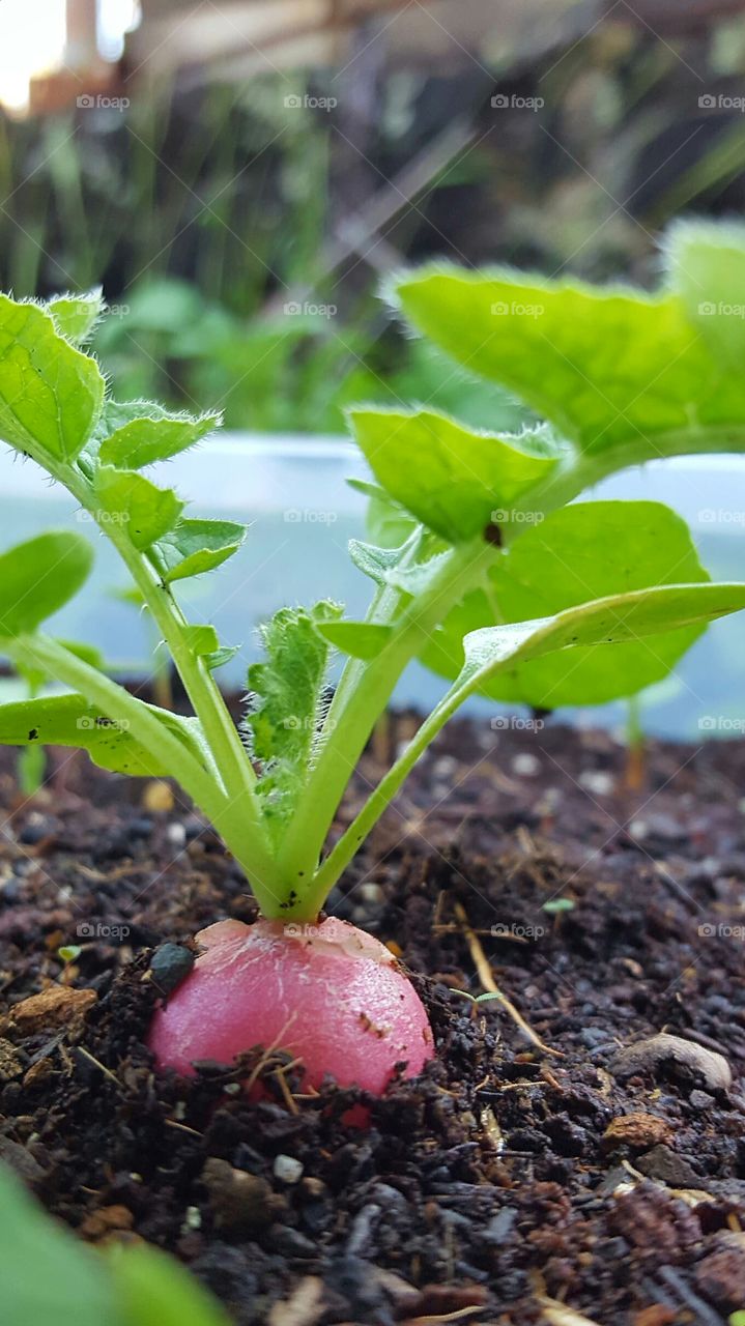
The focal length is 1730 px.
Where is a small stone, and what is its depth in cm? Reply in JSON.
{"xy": [672, 1055], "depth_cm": 21.8}
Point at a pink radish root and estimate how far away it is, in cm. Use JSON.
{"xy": [295, 1003], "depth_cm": 19.4}
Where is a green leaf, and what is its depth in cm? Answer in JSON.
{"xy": [572, 581], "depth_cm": 22.8}
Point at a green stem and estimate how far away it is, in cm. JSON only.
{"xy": [368, 713], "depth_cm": 19.8}
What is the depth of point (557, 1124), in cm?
20.1
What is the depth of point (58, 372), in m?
0.193
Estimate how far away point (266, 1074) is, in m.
0.189
